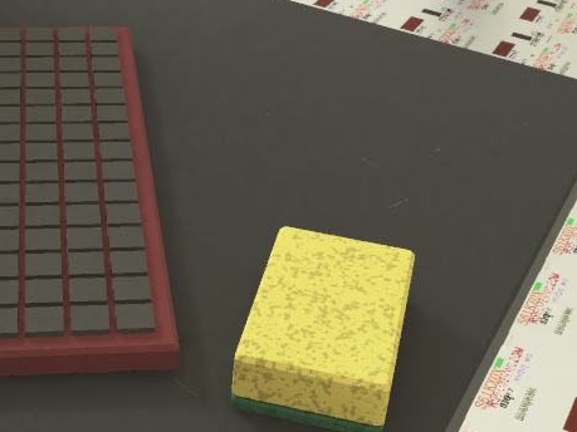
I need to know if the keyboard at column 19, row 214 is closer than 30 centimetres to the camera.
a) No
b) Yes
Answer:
a
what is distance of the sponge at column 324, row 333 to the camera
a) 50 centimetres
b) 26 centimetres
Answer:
a
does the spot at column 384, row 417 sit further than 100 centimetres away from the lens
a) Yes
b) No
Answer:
b
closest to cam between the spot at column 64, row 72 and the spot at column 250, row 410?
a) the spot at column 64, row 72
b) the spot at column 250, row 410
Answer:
b
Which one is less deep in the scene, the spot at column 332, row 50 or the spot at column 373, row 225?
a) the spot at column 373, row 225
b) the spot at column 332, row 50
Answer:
a
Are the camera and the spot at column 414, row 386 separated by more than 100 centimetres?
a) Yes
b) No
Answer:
b
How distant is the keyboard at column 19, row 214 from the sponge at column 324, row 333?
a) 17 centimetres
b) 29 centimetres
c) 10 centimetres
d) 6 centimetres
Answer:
a
